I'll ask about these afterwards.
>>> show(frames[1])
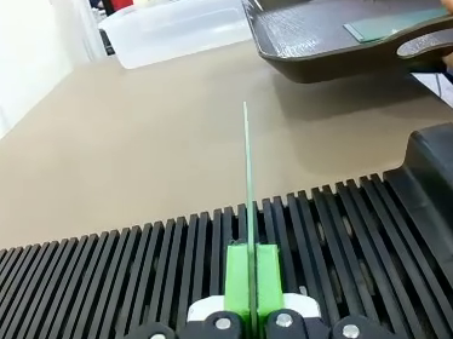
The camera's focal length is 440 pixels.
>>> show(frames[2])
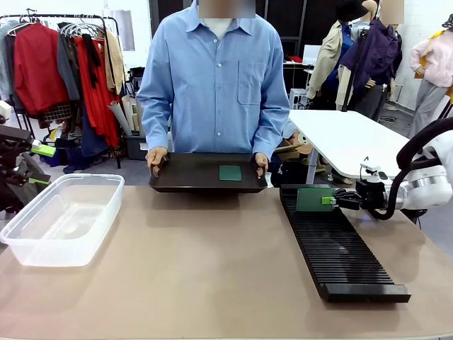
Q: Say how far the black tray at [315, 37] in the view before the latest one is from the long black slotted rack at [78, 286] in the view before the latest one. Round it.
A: 14 inches
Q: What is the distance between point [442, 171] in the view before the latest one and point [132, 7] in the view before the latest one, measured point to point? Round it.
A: 33 inches
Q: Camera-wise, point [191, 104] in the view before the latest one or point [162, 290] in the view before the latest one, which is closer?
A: point [162, 290] in the view before the latest one
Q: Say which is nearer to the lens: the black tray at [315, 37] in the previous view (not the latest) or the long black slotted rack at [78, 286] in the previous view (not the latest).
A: the long black slotted rack
